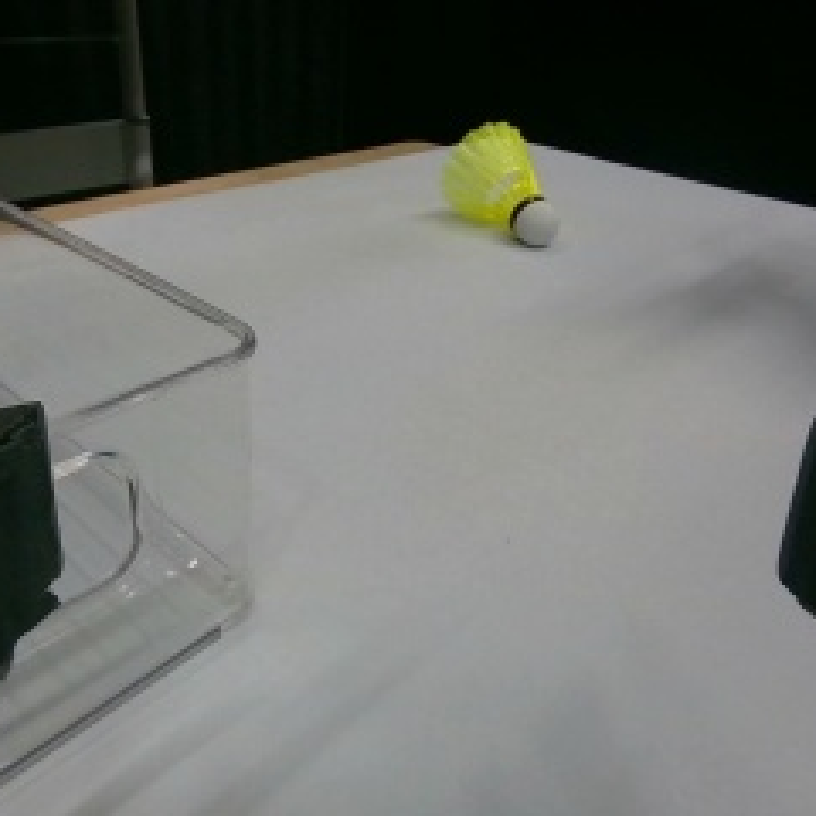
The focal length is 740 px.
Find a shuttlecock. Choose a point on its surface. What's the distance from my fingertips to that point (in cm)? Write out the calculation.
Where the fingertips would meet: pixel (417, 450), depth ≈ 11.2 cm
Shuttlecock: pixel (487, 178), depth ≈ 45.9 cm
Forward = object depth − fingertip depth = 45.9 − 11.2 = 34.7 cm
Right of the fingertips ≈ 7.7 cm
Down from the fingertips ≈ -14.9 cm
Total distance = √(forward² + right² + down²) = √(34.7² + 7.7² + (-14.9)²) = 38.5 cm
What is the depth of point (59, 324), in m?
0.225
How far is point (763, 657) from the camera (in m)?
0.189
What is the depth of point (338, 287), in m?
0.377
